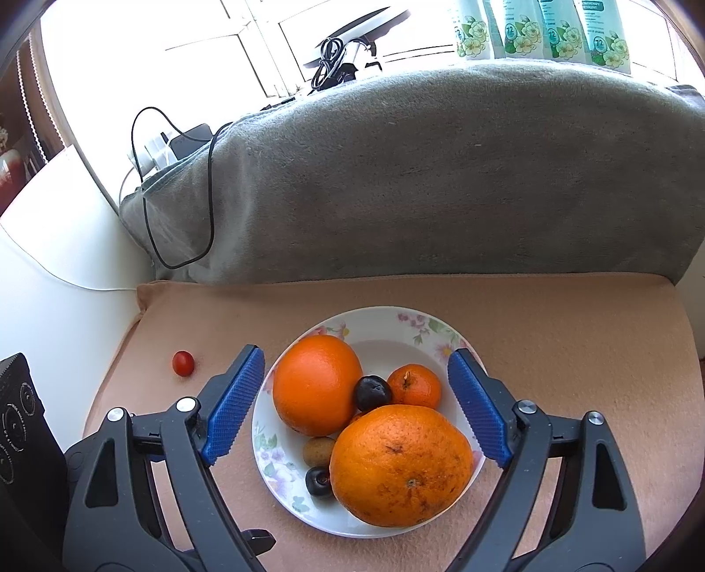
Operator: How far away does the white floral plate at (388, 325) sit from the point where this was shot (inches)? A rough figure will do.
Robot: 9 in, roughly.
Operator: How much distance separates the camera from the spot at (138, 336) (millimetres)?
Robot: Depth: 385 mm.
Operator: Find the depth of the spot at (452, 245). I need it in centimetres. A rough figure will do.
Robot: Looks like 21 cm.
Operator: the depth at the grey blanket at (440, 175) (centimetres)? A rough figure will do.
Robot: Estimated at 17 cm.
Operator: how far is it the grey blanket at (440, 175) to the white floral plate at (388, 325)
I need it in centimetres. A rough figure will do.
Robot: Just about 12 cm.
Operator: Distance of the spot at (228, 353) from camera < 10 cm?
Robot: no
